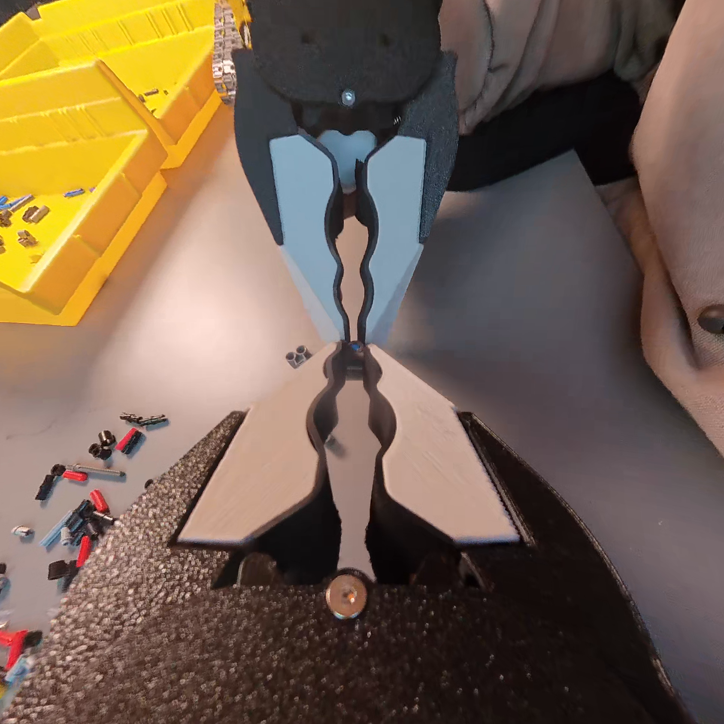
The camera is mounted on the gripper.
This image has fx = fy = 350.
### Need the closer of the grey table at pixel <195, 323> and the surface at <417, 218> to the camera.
The surface at <417, 218>.

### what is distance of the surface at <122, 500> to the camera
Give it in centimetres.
Around 20.6 cm.

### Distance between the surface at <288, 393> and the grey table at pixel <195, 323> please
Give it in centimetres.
Around 20.4 cm.

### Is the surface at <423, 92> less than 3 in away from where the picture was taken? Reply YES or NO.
NO.

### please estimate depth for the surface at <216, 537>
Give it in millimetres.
Around 62 mm.

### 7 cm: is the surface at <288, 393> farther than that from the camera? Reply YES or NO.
YES.

